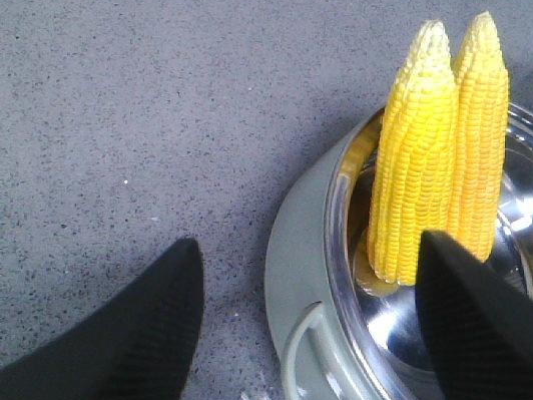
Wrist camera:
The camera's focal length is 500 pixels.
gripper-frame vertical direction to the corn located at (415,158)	down
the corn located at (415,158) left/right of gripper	right
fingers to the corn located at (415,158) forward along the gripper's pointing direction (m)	0.159
